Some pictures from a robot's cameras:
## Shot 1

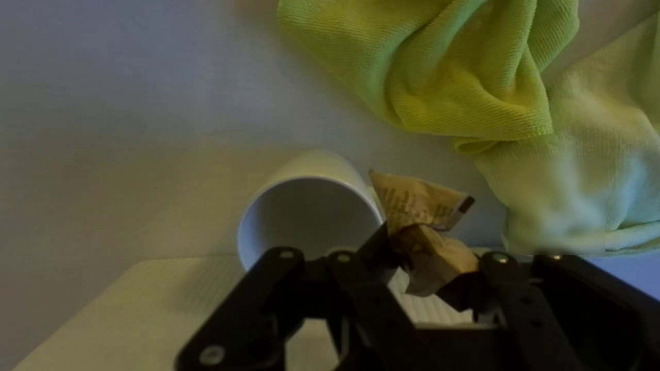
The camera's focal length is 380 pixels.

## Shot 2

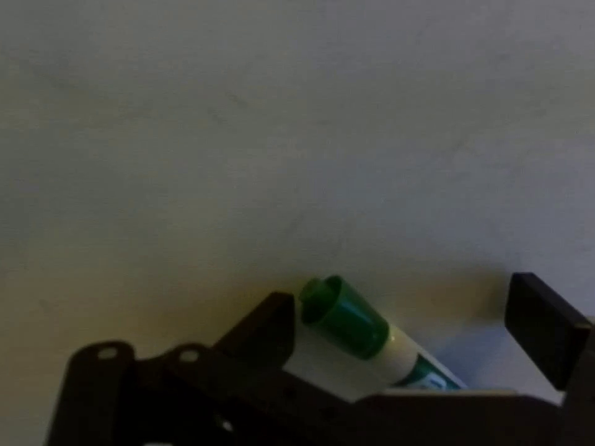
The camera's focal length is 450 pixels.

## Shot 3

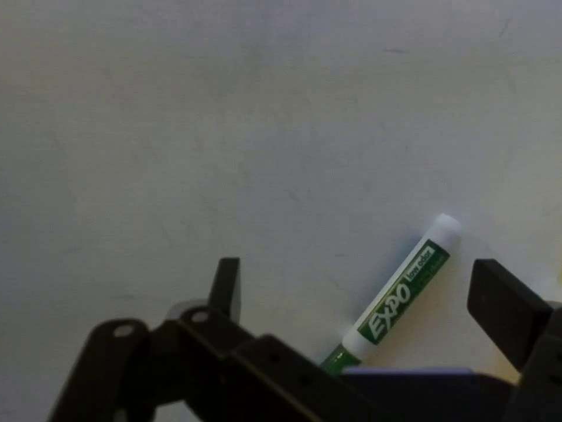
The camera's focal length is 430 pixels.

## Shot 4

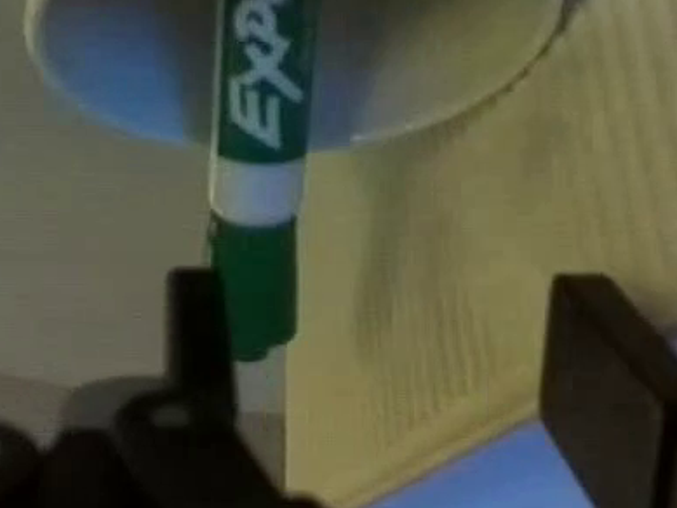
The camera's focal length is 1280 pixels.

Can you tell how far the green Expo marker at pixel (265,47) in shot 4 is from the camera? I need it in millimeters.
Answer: Approximately 205 millimeters
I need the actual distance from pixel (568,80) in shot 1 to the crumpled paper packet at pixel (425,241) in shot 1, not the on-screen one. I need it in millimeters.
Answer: Approximately 203 millimeters
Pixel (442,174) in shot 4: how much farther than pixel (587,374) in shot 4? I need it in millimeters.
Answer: Approximately 84 millimeters
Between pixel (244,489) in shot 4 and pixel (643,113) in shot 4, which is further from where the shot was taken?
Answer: Pixel (643,113) in shot 4
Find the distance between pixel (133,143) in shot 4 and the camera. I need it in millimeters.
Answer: Approximately 473 millimeters
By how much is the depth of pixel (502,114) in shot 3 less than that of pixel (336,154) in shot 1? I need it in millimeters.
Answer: 54 millimeters
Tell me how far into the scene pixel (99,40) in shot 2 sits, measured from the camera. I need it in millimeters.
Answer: Approximately 117 millimeters
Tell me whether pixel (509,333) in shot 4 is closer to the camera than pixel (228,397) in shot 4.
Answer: No
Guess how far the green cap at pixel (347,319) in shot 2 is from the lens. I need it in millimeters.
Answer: Approximately 131 millimeters
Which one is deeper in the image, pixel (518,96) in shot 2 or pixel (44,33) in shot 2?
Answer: Pixel (518,96) in shot 2
